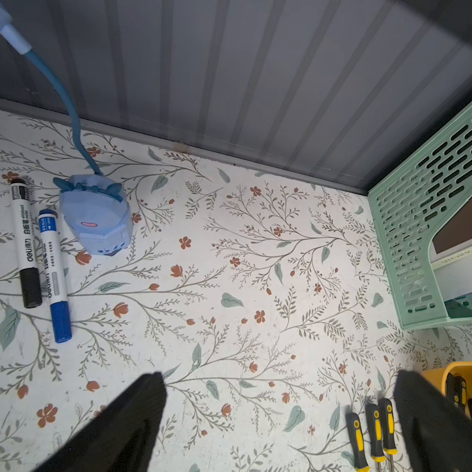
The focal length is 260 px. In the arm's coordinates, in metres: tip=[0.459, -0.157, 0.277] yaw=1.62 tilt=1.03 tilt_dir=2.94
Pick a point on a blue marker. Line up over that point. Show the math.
Blue marker: at (47, 217)
Where the gripper would land: (191, 391)
Offset right in the image ≈ -0.184 m
Offset up in the image ≈ 0.161 m
Image right, in the arm's axes = (cos(yaw), sin(yaw)) = (cos(1.62), sin(1.62)) = (-0.049, 0.999)
Image up, in the arm's axes = (-sin(yaw), cos(yaw)) = (-0.999, -0.049)
Move = offset right × image right + offset up × image up = -0.184 × (-0.049, 0.999) + 0.161 × (-0.999, -0.049) = (-0.152, -0.192) m
Target = tip + move = (0.459, -0.157) + (-0.152, -0.192) = (0.307, -0.349) m
Length of the move = √((-0.152)² + (-0.192)²) = 0.245 m
Lined up to begin with (within 0.02 m)? 0.245 ≥ 0.02, so no
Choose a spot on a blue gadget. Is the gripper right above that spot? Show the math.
Blue gadget: at (96, 215)
Where the gripper would land: (191, 391)
Offset right in the image ≈ -0.119 m
Offset up in the image ≈ 0.139 m
Image right, in the arm's axes = (cos(yaw), sin(yaw)) = (cos(1.62), sin(1.62)) = (-0.049, 0.999)
Image up, in the arm's axes = (-sin(yaw), cos(yaw)) = (-0.999, -0.049)
Move = offset right × image right + offset up × image up = -0.119 × (-0.049, 0.999) + 0.139 × (-0.999, -0.049) = (-0.133, -0.126) m
Target = tip + move = (0.459, -0.157) + (-0.133, -0.126) = (0.326, -0.283) m
Length of the move = √((-0.133)² + (-0.126)²) = 0.183 m
Lined up (within 0.02 m)? 0.183 ≥ 0.02, so no
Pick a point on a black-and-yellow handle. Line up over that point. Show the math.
Black-and-yellow handle: at (353, 420)
Where the gripper would land: (191, 391)
Offset right in the image ≈ 0.210 m
Offset up in the image ≈ -0.032 m
Image right, in the arm's axes = (cos(yaw), sin(yaw)) = (cos(1.62), sin(1.62)) = (-0.049, 0.999)
Image up, in the arm's axes = (-sin(yaw), cos(yaw)) = (-0.999, -0.049)
Move = offset right × image right + offset up × image up = 0.210 × (-0.049, 0.999) + (-0.032) × (-0.999, -0.049) = (0.022, 0.211) m
Target = tip + move = (0.459, -0.157) + (0.022, 0.211) = (0.481, 0.054) m
Length of the move = √(0.022² + 0.211²) = 0.212 m
Lined up to begin with (within 0.02 m)? 0.212 ≥ 0.02, so no
